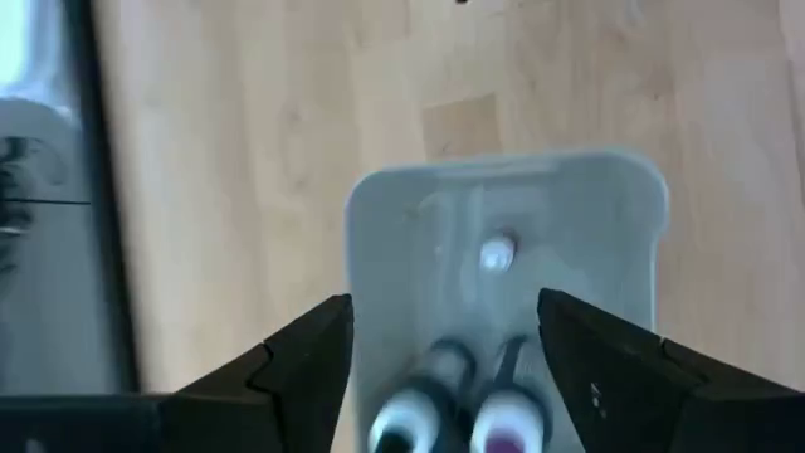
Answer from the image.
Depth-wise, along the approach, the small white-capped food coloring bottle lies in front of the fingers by 12.4 cm.
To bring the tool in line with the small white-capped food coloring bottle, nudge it right.
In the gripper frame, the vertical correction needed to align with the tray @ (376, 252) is 3.3 cm down.
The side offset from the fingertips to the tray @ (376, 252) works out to 2.7 cm left.
